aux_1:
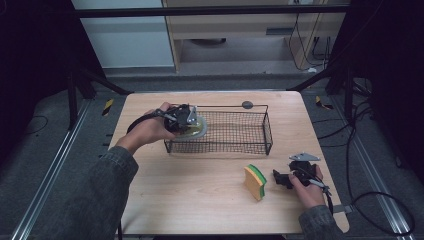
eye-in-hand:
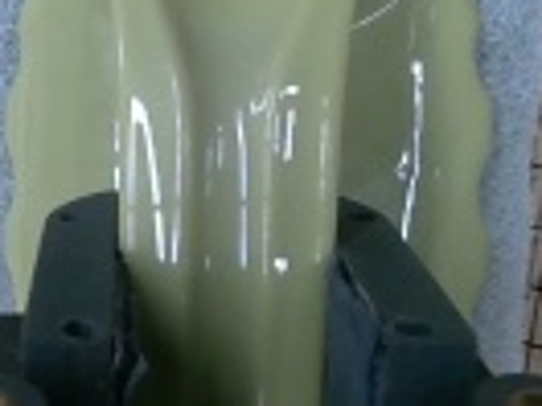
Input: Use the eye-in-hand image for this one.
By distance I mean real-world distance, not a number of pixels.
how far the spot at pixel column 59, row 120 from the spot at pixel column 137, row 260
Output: ~0.02 meters
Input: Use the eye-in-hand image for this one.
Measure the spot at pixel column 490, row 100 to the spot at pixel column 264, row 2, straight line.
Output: ~0.03 meters
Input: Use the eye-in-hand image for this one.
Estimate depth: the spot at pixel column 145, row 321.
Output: ~0.09 meters
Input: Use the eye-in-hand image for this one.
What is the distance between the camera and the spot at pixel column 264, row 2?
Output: ~0.09 meters
